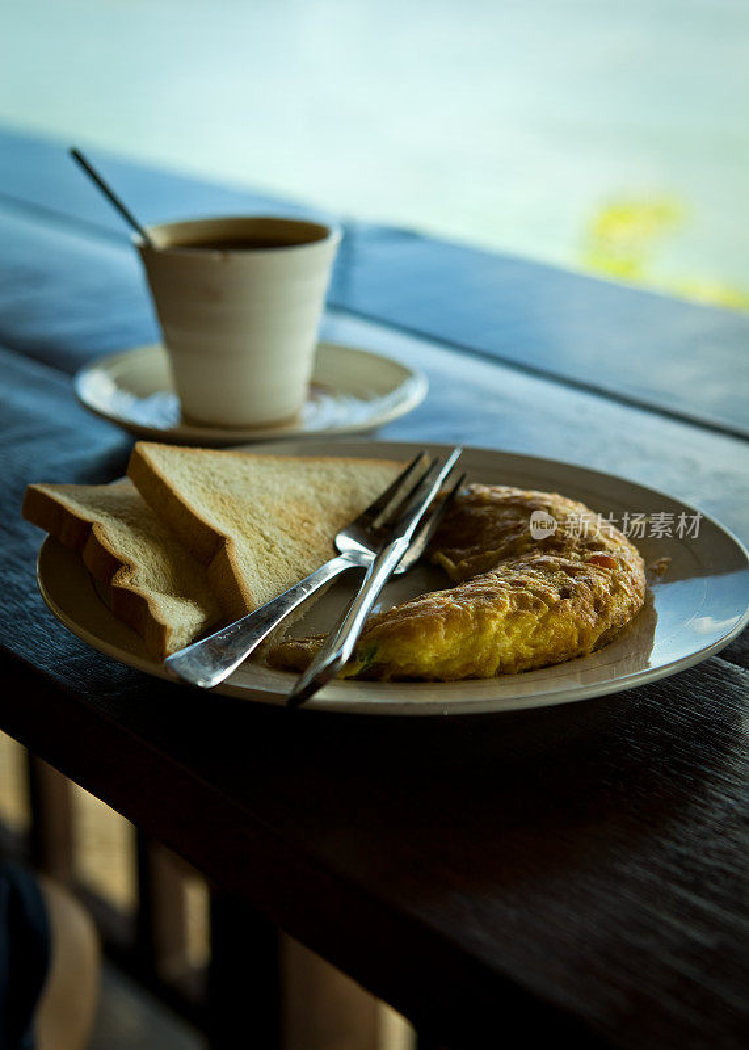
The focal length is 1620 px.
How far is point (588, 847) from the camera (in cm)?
47.6
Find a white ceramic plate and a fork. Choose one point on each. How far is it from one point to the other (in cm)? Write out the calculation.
White ceramic plate: pixel (323, 414), depth: about 79.7 cm
Fork: pixel (274, 612), depth: about 51.9 cm
Gap in the image plane: about 8.3 cm
Depth gap = 79.7 - 51.9 = 27.8 cm
Distance = sqrt(gap in the image plane^2 + depth gap^2) = sqrt(8.3^2 + 27.8^2) = 29.0 cm
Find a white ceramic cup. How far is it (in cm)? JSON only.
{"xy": [240, 311], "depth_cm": 75.3}
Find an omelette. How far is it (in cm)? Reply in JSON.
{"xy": [503, 595], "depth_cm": 51.4}
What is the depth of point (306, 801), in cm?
49.2
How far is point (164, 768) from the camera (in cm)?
51.1
